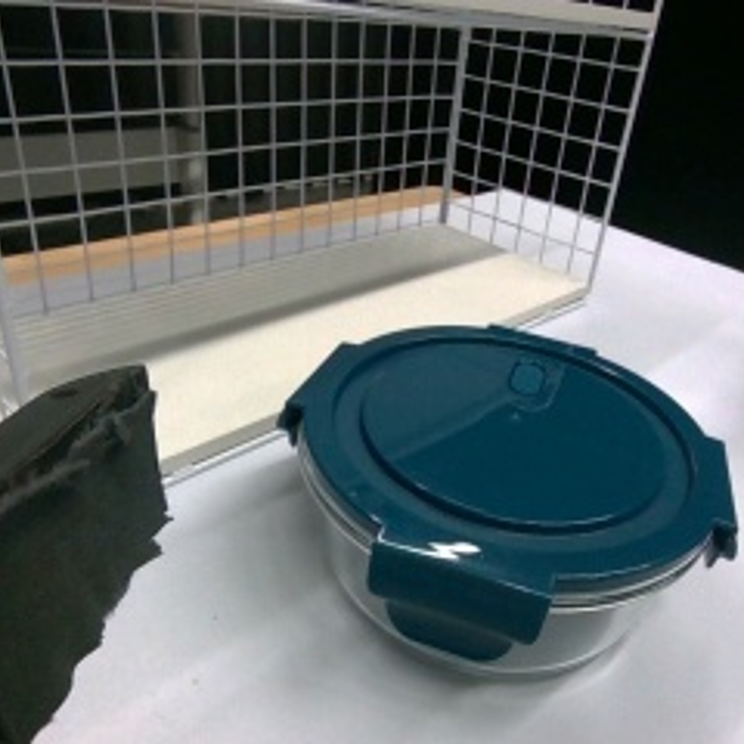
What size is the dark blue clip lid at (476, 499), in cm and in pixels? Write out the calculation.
True size ≈ 14.3 cm
Edge pixels: (329, 556), (691, 417)
Apparent size = sqrt((691 - 329)^2 + (556 - 417)^2) = 388 px
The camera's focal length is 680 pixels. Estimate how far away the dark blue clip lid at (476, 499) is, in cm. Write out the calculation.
Distance from the camera = focal length * true size / apparent size = 680 * 14.3 / 388 = 25.1 cm
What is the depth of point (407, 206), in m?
0.676
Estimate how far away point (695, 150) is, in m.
0.770
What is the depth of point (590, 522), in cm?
20.1
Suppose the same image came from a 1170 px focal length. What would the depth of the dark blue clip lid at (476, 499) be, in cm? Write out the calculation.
Distance from the camera = focal length * true size / apparent size = 1170 * 14.3 / 388 = 43.1 cm
